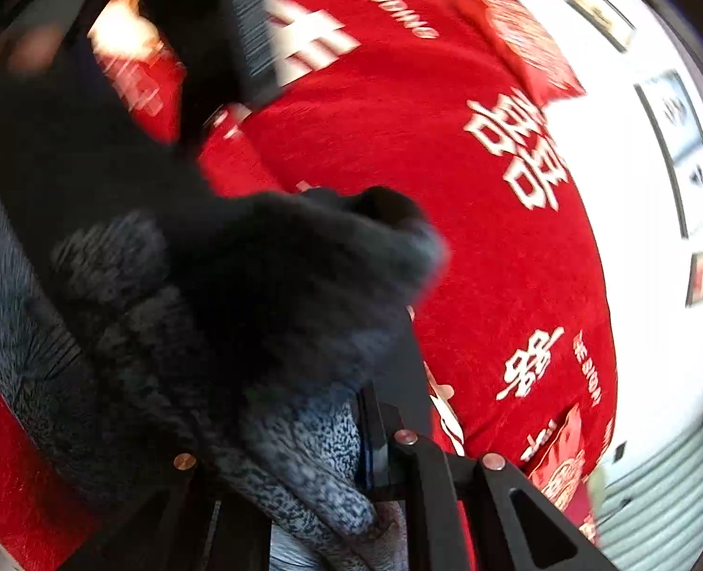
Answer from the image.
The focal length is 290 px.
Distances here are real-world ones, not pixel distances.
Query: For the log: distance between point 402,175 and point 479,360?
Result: 364 mm
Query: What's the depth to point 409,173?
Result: 433 mm
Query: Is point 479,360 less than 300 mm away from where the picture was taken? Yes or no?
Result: no
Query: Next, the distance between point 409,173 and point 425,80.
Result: 204 mm
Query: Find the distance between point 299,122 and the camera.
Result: 421 mm
